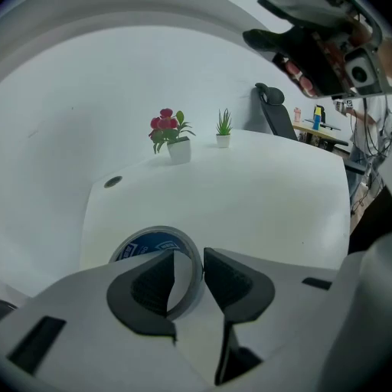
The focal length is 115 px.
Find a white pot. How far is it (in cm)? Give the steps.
Location: (180, 150)
Edges: (169, 155), (191, 150)
Span in pixels = √((191 − 169)² + (155 − 150)²) = 23 px
True span ≈ 6.2 cm
Depth = focal length × true span ÷ span in pixels = 115 × 6.2 ÷ 23 = 31.0 cm
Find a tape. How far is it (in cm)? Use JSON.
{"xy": [146, 247], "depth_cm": 11.7}
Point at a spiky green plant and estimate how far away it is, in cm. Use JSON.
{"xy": [223, 121], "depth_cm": 35.0}
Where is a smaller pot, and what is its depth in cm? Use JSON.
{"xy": [223, 141], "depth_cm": 37.5}
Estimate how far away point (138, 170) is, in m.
0.378
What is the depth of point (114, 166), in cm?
41.1
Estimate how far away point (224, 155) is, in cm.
34.2
